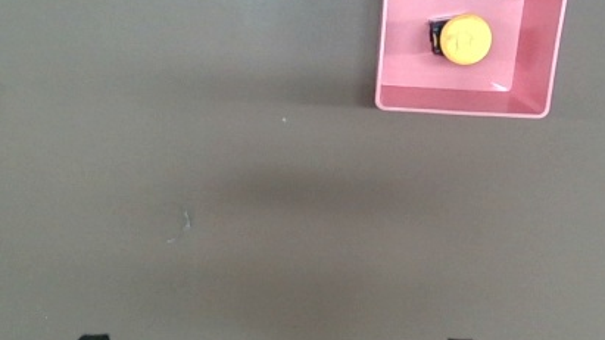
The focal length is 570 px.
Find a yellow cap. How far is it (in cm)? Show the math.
Position in the image: (467, 33)
Endpoints: (439, 39), (490, 39)
Size in pixels = 490 - 439 = 51 px
Actual size ≈ 3.9 cm
Depth = focal length × actual size / size in pixels = 570 × 3.9 / 51 = 43.6 cm
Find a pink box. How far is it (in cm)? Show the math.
Position in the image: (510, 84)
Endpoints: (382, 39), (557, 51)
Size in pixels = √((557 - 382)² + (51 - 39)²) = 175 px
Actual size ≈ 14.9 cm
Depth = focal length × actual size / size in pixels = 570 × 14.9 / 175 = 48.5 cm
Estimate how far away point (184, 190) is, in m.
0.55
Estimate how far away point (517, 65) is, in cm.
52.3
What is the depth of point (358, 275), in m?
0.58
